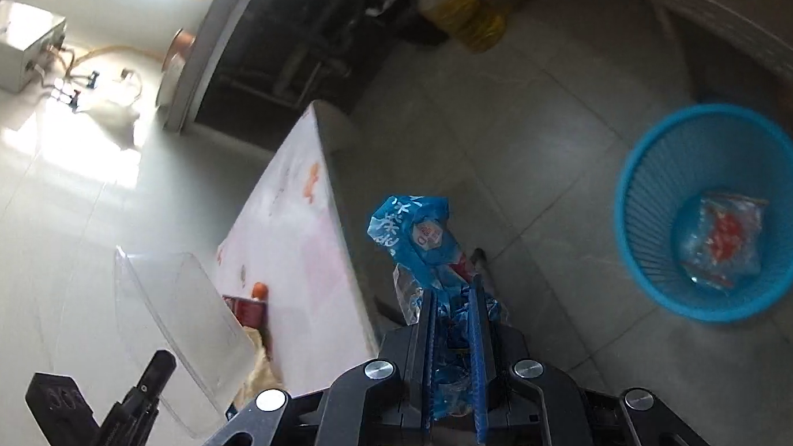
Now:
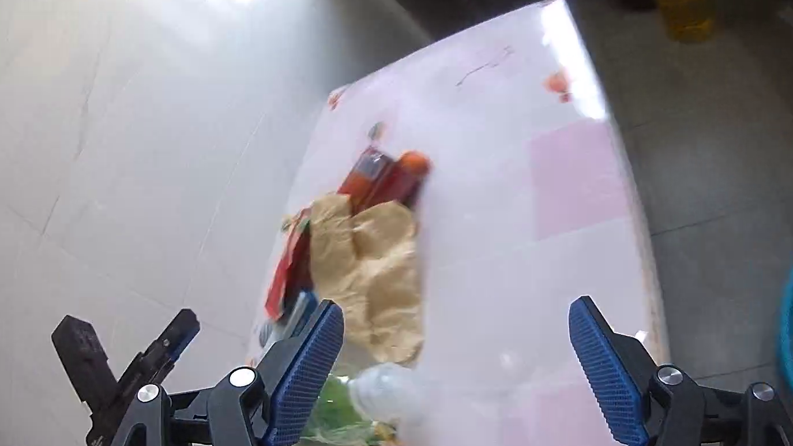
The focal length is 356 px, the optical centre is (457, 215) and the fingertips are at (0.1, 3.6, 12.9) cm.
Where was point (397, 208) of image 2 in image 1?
[249, 331]
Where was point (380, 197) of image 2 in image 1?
[240, 326]
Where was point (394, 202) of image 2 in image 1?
[246, 327]
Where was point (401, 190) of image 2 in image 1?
[252, 316]
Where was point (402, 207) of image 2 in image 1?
[253, 329]
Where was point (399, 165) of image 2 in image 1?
[245, 299]
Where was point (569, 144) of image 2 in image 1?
[316, 237]
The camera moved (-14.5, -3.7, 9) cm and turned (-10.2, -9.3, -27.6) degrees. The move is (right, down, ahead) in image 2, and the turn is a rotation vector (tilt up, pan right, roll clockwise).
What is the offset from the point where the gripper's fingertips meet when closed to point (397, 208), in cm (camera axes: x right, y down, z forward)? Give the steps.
Same point in image 1: (249, 331)
Lens distortion: too large to triangulate
Depth by eye ~ 31.0 cm
Right of the camera = (x - centre x) * depth / focal length = (397 - 457) * 31.0 / 356 = -5.2 cm
Down from the camera = (y - centre y) * depth / focal length = (208 - 215) * 31.0 / 356 = -0.6 cm
From the fingertips = (right, down, depth) - fingertips = (-5.2, -0.6, 31.0) - (0.1, 3.6, 12.9) = (-5.3, -4.2, 18.1) cm
Between the fingers? no
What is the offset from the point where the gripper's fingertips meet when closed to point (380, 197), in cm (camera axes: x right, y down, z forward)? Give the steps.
Same point in image 1: (240, 326)
Lens distortion: too large to triangulate
Depth by eye ~ 31.8 cm
Right of the camera = (x - centre x) * depth / focal length = (380 - 457) * 31.8 / 356 = -6.9 cm
Down from the camera = (y - centre y) * depth / focal length = (197 - 215) * 31.8 / 356 = -1.6 cm
From the fingertips = (right, down, depth) - fingertips = (-6.9, -1.6, 31.8) - (0.1, 3.6, 12.9) = (-7.0, -5.2, 18.9) cm
Between the fingers? no
